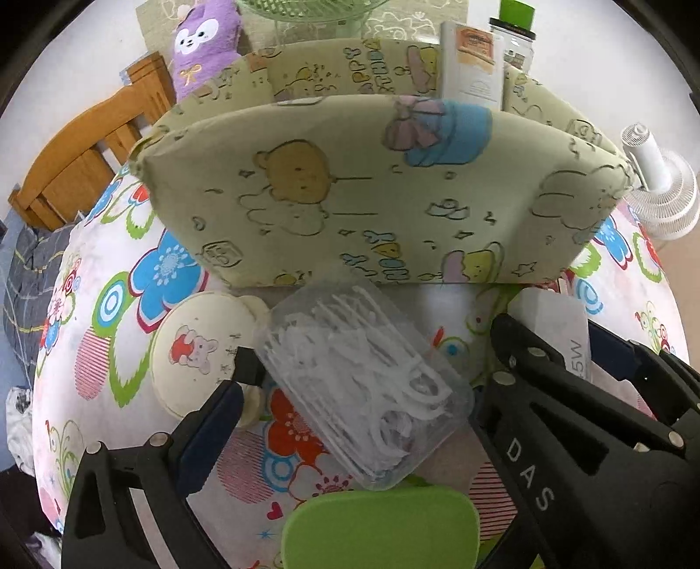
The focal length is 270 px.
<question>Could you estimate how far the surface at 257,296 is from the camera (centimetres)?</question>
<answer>Roughly 13.8 centimetres</answer>
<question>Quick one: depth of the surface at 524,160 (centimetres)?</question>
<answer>Roughly 5.9 centimetres</answer>
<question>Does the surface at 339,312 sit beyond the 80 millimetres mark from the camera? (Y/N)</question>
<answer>Y</answer>
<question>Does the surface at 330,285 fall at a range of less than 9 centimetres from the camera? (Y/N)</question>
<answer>N</answer>
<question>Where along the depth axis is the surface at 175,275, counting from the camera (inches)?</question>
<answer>Roughly 6.0 inches</answer>
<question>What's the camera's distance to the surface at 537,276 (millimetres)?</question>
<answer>Roughly 121 millimetres</answer>
